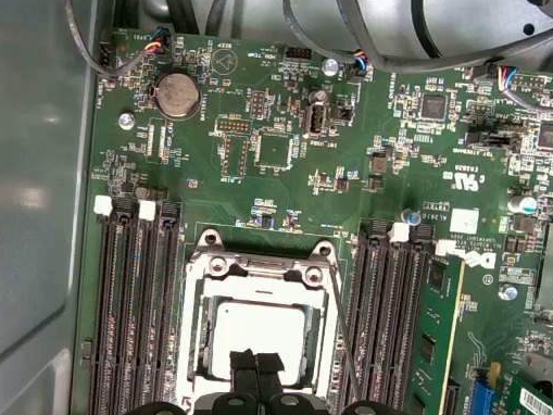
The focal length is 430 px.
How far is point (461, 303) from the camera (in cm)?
21.2
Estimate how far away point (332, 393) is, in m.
0.21
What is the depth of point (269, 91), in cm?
20.6
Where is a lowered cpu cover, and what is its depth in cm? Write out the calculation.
Location: (262, 268)
Endpoints: (180, 318), (338, 332)
Span in the image = sqrt((338 - 180)**2 + (332 - 318)**2) = 159 px
True span ~ 7.9 cm
Depth = focal length * true span / span in the image = 430 * 7.9 / 159 = 21.4 cm
